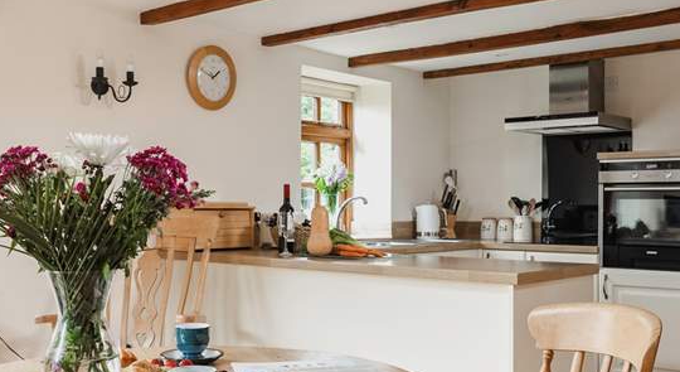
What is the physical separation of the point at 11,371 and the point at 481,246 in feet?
12.9

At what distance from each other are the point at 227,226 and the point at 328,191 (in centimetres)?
125

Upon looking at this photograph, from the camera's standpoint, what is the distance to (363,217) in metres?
5.75

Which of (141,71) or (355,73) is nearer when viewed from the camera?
(141,71)

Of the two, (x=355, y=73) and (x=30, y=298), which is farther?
(x=355, y=73)

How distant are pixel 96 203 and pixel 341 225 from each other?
13.7 feet

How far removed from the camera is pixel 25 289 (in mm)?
3465

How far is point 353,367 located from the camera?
1803 millimetres

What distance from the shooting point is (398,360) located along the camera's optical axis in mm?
2973

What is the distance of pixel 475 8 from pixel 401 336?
178 centimetres

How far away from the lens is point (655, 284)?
14.2 ft

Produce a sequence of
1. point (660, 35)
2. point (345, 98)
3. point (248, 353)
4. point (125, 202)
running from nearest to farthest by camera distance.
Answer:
point (125, 202) < point (248, 353) < point (660, 35) < point (345, 98)

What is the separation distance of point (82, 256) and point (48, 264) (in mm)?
64

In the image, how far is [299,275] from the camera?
3343 millimetres

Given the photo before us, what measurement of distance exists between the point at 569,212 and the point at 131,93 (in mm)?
3236

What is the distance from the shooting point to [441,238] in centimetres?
566

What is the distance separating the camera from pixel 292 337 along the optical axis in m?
3.36

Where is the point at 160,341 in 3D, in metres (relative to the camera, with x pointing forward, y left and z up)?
(3.40, 0.80, -0.69)

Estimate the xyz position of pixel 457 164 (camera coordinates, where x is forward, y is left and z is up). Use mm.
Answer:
(6193, -916, 163)

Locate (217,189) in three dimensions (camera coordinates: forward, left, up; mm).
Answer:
(4373, 697, -24)

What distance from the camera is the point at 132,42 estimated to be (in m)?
3.98

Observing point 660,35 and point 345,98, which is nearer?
point 660,35

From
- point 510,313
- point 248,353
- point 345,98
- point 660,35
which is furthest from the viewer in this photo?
point 345,98
